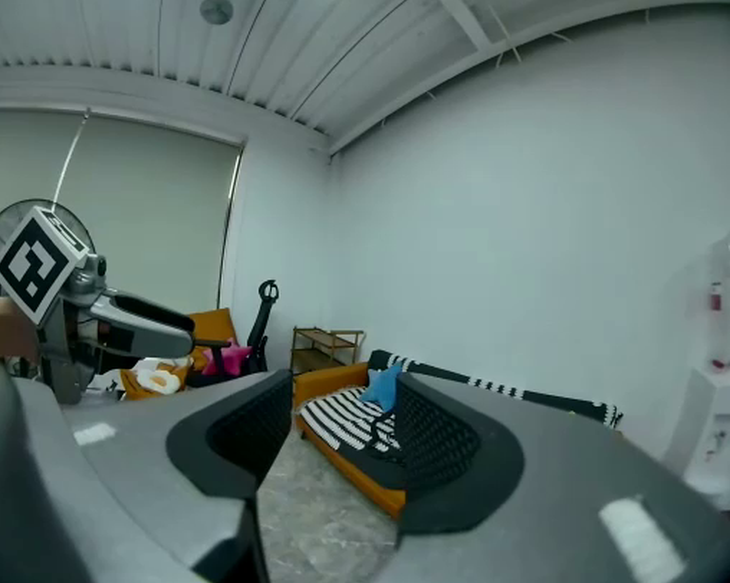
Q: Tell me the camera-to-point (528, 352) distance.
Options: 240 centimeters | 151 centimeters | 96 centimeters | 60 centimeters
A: 96 centimeters
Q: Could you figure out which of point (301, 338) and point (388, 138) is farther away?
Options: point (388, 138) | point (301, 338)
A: point (301, 338)
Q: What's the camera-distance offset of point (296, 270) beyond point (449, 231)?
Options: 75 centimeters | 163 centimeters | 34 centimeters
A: 75 centimeters
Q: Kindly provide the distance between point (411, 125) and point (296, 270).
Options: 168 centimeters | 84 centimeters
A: 168 centimeters
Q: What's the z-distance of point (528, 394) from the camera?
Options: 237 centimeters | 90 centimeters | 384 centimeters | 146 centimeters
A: 90 centimeters
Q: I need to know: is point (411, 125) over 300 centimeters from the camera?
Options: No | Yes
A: No
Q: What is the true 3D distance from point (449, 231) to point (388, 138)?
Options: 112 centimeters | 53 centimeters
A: 112 centimeters
